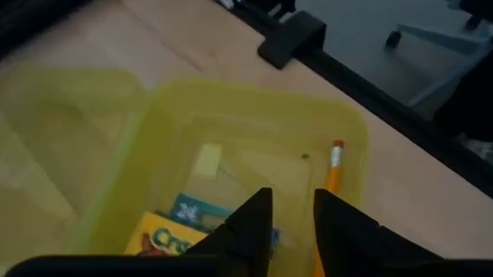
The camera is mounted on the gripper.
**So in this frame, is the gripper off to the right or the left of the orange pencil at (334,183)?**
left

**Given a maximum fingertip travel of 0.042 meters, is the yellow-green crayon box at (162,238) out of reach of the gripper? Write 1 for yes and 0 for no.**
1

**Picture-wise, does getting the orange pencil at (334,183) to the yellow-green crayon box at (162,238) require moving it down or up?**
down

